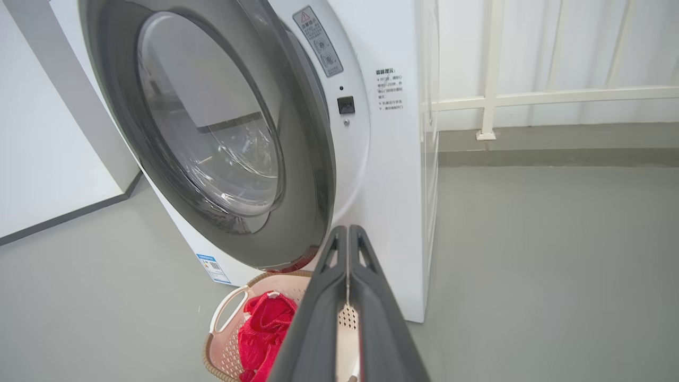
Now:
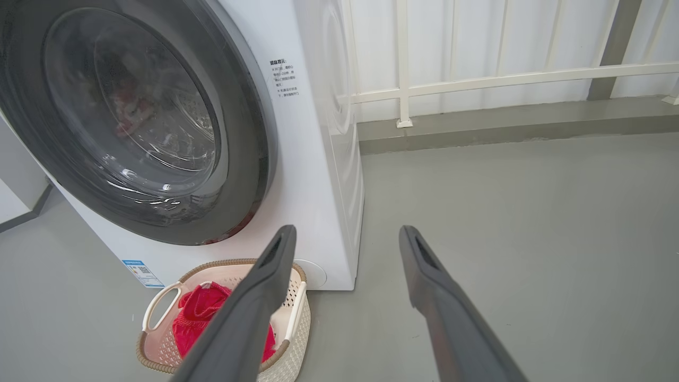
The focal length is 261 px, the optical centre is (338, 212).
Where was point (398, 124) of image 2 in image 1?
[478, 136]
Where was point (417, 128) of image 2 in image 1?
[501, 141]
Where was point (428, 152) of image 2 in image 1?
[511, 169]
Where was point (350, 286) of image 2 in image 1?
[420, 318]
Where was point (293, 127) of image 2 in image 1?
[389, 144]
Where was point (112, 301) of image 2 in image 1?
[182, 289]
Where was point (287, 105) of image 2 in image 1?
[387, 119]
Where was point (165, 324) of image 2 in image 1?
[230, 327]
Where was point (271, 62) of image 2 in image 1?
[378, 72]
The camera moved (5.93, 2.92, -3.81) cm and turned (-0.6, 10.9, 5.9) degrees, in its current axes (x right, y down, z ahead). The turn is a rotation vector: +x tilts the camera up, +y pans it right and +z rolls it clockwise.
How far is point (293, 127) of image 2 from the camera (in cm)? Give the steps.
In image 1: (389, 144)
Lens distortion: small
Without the rotation = (389, 144) rotated by (0.6, -10.9, -5.9) degrees = (332, 140)
Shift in x = 332 − 293 = 39 px
Pixels from centre = 332 − 338 = -6 px
Depth = (focal length × move right − pixels from centre × move ahead) ÷ shift = (261 × 5.93 − (-6) × (-3.81)) ÷ 39 = (1547.73 − 22.86) ÷ 39 = 1524.87 ÷ 39 = 39.1 cm
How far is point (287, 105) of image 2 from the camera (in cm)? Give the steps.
In image 1: (387, 119)
Lens distortion: small
Without the rotation = (387, 119) rotated by (0.6, -10.9, -5.9) degrees = (327, 115)
Shift in x = 327 − 287 = 40 px
Pixels from centre = 327 − 338 = -11 px
Depth = (focal length × move right − pixels from centre × move ahead) ÷ shift = (261 × 5.93 − (-11) × (-3.81)) ÷ 40 = (1547.73 − 41.91) ÷ 40 = 1505.82 ÷ 40 = 37.6 cm
